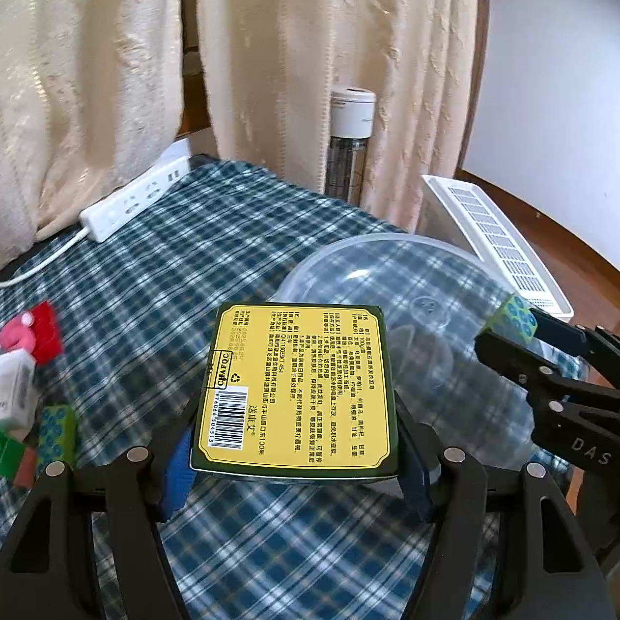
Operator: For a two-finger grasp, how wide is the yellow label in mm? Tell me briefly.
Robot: My estimate is 63 millimeters.
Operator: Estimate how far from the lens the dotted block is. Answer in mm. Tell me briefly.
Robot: Approximately 153 millimeters.
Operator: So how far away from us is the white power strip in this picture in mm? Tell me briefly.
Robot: Maybe 347 millimeters.
